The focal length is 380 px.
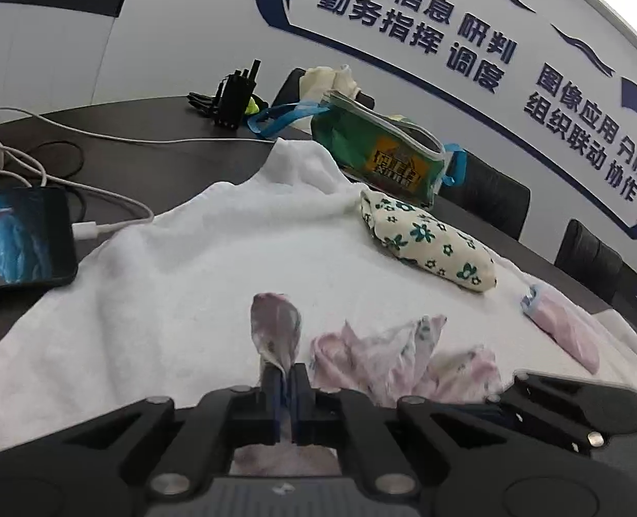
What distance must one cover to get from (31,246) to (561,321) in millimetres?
632

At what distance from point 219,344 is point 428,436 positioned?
0.550 ft

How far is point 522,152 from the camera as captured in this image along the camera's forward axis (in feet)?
8.01

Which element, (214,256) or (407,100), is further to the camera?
(407,100)

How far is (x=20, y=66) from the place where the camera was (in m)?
1.27

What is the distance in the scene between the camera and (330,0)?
216.6 centimetres

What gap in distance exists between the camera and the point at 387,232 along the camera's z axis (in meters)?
0.44

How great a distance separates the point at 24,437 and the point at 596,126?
332.2 cm

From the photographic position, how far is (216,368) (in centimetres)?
20.0

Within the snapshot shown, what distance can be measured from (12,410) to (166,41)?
9.154 ft

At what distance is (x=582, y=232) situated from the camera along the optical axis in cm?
156.4

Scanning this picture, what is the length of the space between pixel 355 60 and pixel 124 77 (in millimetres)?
1554

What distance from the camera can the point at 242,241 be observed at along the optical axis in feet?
1.09

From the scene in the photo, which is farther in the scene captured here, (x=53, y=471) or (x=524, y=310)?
(x=524, y=310)

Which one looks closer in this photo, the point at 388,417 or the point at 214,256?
the point at 388,417

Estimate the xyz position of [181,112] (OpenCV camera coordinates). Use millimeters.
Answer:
(-282, -312, 729)

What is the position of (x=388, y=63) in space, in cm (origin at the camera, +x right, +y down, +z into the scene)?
(49.3, -131.5, 232.0)

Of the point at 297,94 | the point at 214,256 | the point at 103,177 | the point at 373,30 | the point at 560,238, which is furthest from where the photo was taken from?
the point at 560,238

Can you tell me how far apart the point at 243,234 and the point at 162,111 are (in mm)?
497

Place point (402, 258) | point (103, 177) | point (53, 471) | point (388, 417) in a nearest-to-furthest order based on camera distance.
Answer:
point (53, 471) → point (388, 417) → point (103, 177) → point (402, 258)

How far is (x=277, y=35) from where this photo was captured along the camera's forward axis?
90.14 inches

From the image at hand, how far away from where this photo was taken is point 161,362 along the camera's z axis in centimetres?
18.4

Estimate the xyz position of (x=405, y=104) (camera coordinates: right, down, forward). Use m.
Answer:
(0.604, -1.046, 2.416)
